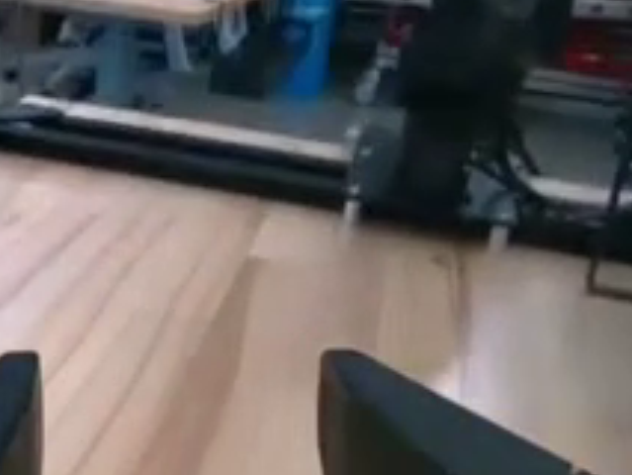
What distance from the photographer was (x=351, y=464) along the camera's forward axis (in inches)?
3.83

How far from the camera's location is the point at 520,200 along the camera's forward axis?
0.794m

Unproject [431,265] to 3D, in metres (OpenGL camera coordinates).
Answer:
(0.075, -0.019, -0.701)

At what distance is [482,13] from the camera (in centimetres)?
53.2

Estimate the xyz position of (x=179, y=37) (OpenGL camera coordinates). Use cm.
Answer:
(-41.7, 60.6, -289.0)

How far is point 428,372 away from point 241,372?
0.106m

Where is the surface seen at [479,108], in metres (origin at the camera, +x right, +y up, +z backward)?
(0.113, 0.095, -0.746)

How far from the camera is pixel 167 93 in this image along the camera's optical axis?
3009 millimetres

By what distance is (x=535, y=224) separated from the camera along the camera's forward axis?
2.505ft

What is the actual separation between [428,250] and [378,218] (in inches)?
2.35

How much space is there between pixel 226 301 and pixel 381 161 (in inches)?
9.80

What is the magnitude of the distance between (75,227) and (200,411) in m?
0.236

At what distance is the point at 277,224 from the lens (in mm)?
729

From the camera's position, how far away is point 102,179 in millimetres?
763

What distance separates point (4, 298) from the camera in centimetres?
54.3

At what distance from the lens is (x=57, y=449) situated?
0.420 m
